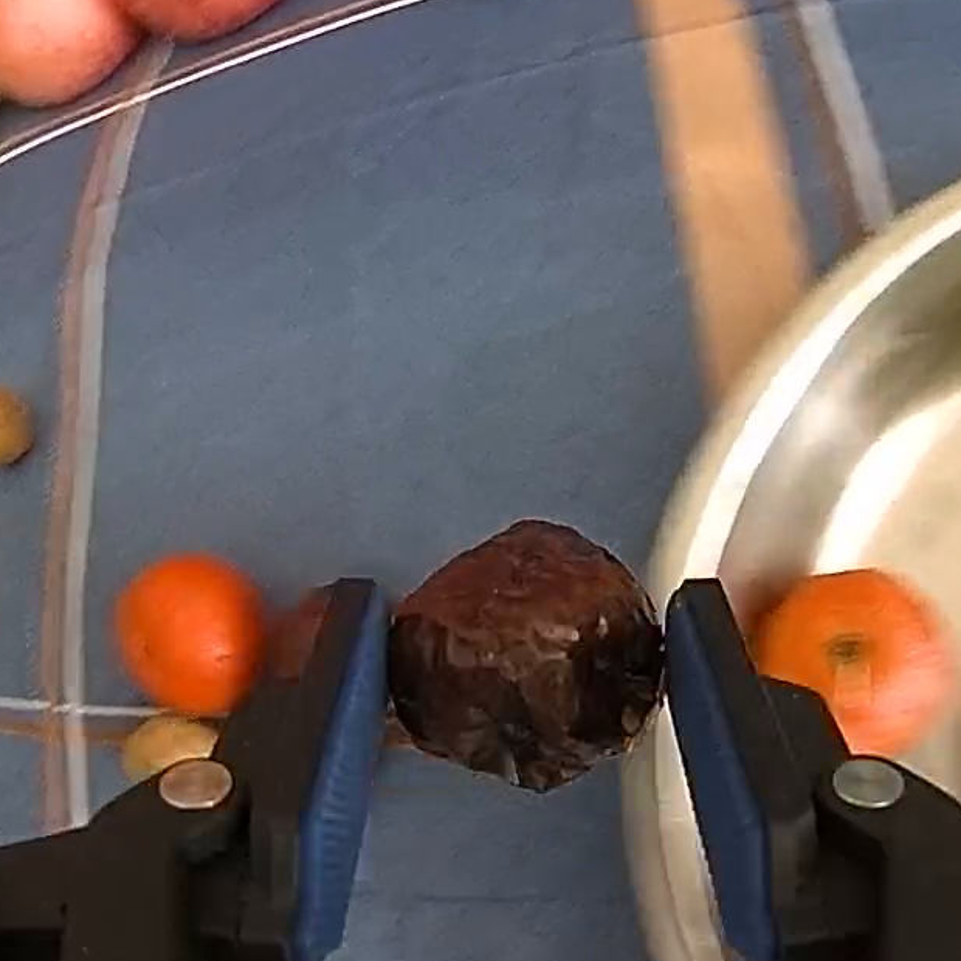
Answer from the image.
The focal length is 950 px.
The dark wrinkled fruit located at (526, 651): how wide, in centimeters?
Approx. 3.5 cm.
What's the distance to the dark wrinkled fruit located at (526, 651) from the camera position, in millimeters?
Approx. 109 mm.
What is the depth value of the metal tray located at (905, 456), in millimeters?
Approx. 190 mm.
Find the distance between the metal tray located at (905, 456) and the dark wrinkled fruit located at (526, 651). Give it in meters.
Approx. 0.115 m.
